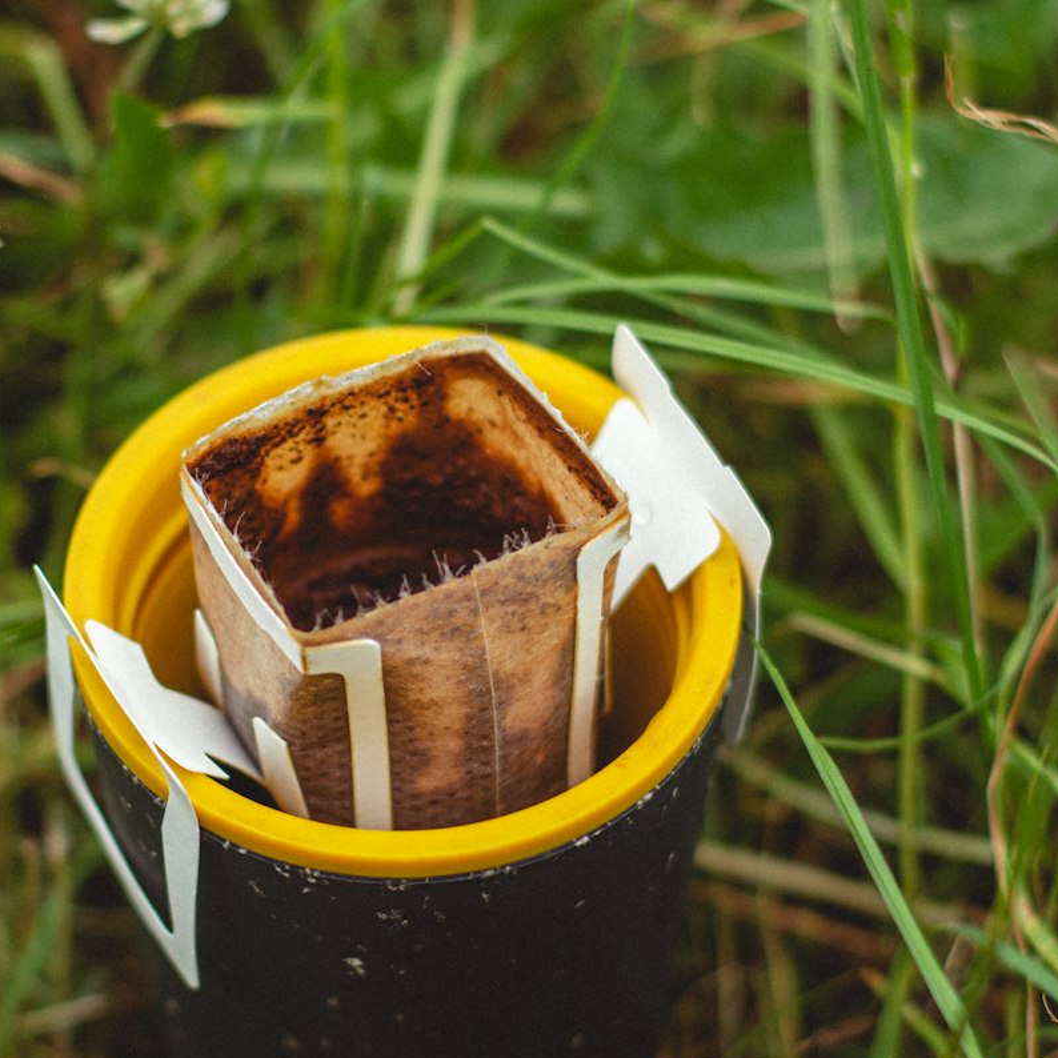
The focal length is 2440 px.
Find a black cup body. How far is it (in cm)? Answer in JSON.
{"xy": [419, 1056], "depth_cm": 32.6}
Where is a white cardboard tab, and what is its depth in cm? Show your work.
Position in the image: (163, 738)
Edge pixels: (39, 570), (199, 986)
Size in the image = sqrt((199 - 39)^2 + (986 - 570)^2) = 446 px
Actual size: about 5.7 cm
Distance = focal length * actual size / size in the image = 2440 * 5.7 / 446 = 31.2 cm
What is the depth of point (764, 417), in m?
0.465
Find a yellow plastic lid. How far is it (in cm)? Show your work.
Position in the image: (165, 600)
Edge pixels: (75, 528), (704, 726)
Size in the image = sqrt((704 - 75)^2 + (726 - 528)^2) = 659 px
Actual size: about 9.0 cm
Distance = focal length * actual size / size in the image = 2440 * 9.0 / 659 = 33.3 cm
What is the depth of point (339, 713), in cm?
30.5
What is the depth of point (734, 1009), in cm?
42.1
